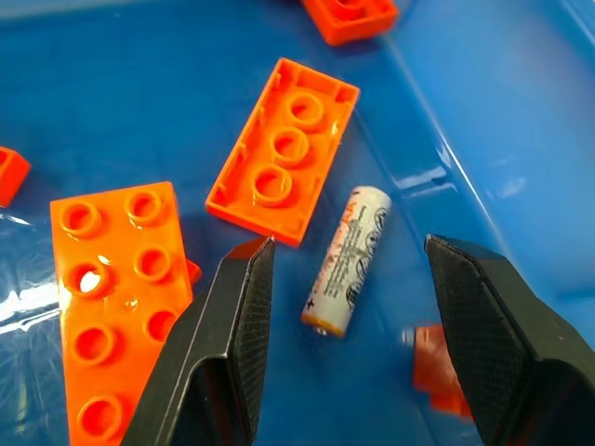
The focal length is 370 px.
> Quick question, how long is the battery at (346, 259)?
about 51 millimetres
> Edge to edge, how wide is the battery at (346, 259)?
about 14 millimetres
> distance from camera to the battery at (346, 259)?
about 115 millimetres
